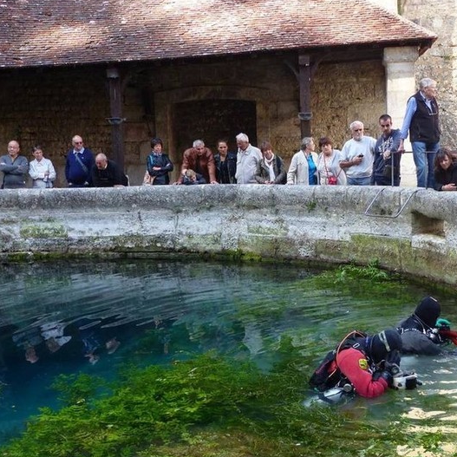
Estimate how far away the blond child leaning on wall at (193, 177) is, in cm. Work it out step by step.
Edges: (181, 181), (206, 182)
True size: about 36.3 cm
Apparent size = sqrt((206 - 181)^2 + (182 - 181)^2) = 25 px
Focal length: about 810 px
Distance = focal length * true size / apparent size = 810 * 36.3 / 25 = 1176.1 cm
